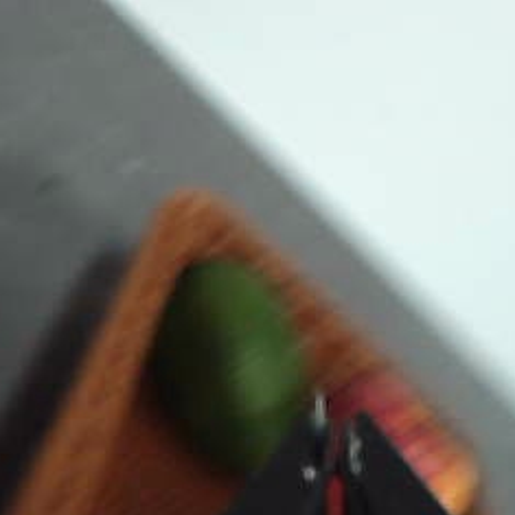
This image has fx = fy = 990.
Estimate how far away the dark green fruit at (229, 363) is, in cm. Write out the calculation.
Real size ≈ 5.8 cm
Edge pixels: (167, 406), (288, 323)
Size in pixels = √((288 - 167)² + (406 - 323)²) = 147 px
Distance = focal length · real size / size in pixels = 990 · 5.8 / 147 = 39.1 cm
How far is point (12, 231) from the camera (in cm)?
38.9
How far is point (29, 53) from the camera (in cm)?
50.8
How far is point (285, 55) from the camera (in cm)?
72.8
